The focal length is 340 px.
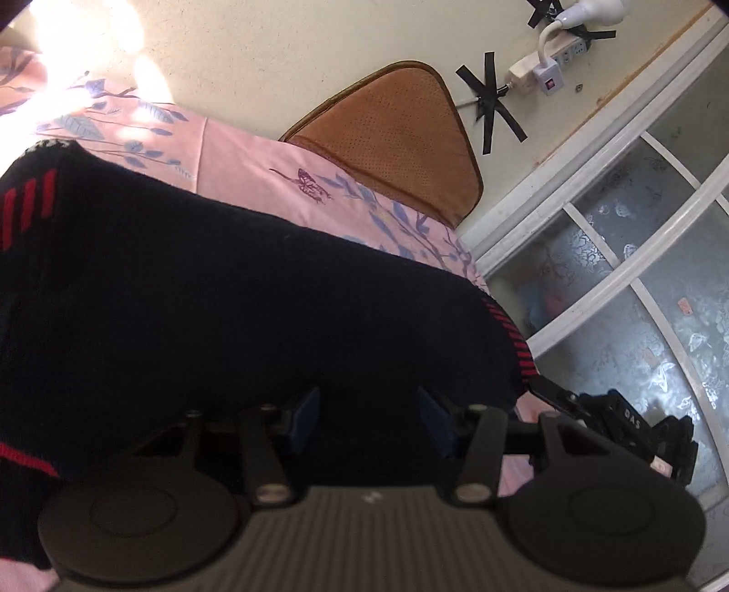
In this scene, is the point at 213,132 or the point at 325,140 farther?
the point at 325,140

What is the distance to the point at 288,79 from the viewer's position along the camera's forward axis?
12.48 inches

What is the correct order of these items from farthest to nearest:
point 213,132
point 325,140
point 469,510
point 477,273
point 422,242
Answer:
1. point 477,273
2. point 422,242
3. point 325,140
4. point 213,132
5. point 469,510

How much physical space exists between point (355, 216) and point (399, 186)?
179mm

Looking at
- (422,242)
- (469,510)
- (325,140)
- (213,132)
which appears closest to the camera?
(469,510)

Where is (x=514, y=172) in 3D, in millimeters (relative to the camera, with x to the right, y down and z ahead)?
(289, -283, 606)

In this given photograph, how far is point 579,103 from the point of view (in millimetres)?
490

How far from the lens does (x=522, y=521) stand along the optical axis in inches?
1.87

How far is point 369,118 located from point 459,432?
416 mm

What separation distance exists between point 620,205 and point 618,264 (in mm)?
132

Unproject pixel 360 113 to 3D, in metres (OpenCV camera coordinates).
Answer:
(-0.016, -0.254, 0.382)

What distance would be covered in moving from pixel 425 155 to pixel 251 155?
0.908ft

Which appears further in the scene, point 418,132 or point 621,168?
point 621,168

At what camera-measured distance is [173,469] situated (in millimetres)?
61

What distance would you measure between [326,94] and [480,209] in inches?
16.82

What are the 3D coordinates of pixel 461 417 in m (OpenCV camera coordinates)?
(0.028, 0.034, 0.102)

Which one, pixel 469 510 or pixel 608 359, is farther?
pixel 608 359

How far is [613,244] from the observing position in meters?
0.54

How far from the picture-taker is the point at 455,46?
34.2 centimetres

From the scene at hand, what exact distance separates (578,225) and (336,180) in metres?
0.51

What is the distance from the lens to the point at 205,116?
31.0 centimetres

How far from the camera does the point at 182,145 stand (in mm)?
238

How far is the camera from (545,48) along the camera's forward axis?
0.34m
